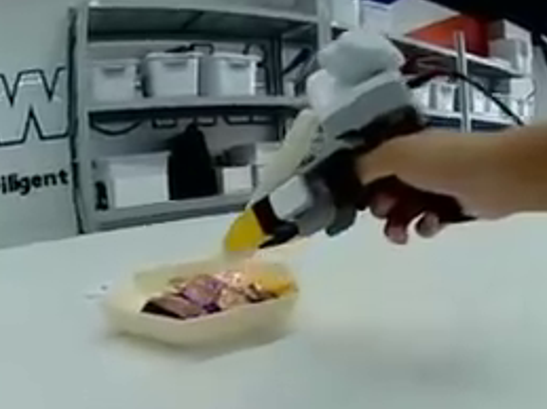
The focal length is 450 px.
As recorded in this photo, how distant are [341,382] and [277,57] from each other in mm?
3279

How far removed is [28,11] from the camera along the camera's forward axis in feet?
7.789

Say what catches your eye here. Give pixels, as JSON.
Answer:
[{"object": "shallow cream tray", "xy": [199, 304]}]

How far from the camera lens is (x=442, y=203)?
303 millimetres

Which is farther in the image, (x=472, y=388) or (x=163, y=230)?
(x=163, y=230)

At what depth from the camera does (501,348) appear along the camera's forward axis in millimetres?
320

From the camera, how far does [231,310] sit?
36.5 cm

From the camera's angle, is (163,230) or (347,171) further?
(163,230)

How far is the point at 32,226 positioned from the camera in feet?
8.124

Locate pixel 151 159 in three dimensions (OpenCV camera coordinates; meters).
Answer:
(-0.691, -0.268, 2.465)

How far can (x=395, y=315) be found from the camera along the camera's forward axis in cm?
42.3

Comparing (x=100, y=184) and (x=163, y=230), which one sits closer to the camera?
(x=163, y=230)

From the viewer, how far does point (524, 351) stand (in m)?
0.310

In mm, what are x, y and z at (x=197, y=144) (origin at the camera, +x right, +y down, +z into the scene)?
(-477, -385, 2781)

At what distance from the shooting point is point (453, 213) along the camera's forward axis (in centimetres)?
30.4

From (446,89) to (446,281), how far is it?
3177mm

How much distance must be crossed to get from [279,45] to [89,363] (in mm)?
3288

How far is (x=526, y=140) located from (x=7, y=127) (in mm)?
2804
